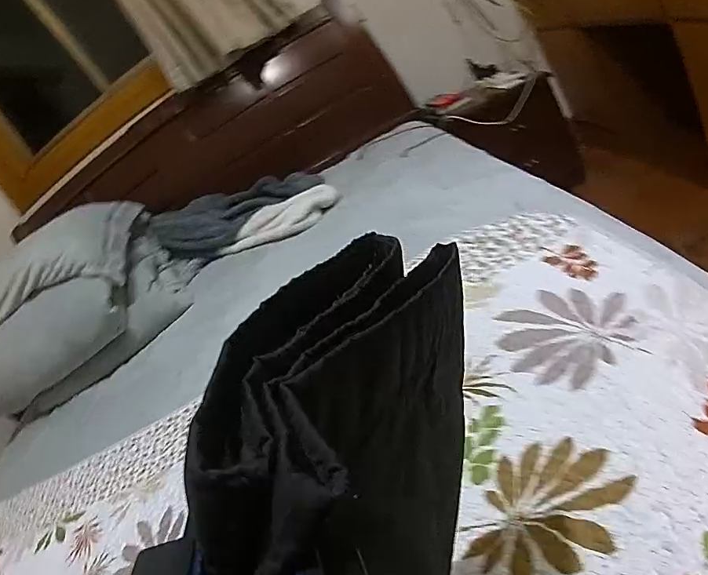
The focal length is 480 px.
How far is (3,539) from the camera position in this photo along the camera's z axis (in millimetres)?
729

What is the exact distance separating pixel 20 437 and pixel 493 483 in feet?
4.92

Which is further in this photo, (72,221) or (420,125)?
(420,125)

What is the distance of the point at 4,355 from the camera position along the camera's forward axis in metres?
1.12

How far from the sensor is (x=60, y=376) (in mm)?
1176

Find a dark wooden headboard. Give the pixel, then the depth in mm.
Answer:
(286, 107), 1803 mm

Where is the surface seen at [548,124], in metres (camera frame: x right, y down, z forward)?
(0.784, -0.659, 1.721)

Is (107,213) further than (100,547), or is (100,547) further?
(107,213)

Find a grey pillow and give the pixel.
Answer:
(58, 325)

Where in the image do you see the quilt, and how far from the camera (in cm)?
(638, 474), 31.3 cm

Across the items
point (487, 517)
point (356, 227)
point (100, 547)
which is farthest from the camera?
point (356, 227)

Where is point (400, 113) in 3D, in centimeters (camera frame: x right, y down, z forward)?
(20.9, -69.2, 182.8)

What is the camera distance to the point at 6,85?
5.725ft

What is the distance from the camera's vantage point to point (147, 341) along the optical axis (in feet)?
4.11

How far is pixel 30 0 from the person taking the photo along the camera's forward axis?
1.61 meters

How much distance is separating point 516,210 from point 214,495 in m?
0.81

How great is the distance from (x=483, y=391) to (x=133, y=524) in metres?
0.55

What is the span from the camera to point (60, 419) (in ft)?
3.77

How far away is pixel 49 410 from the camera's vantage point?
1246 mm

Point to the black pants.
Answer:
[364,413]

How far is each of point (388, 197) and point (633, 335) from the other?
82.9cm
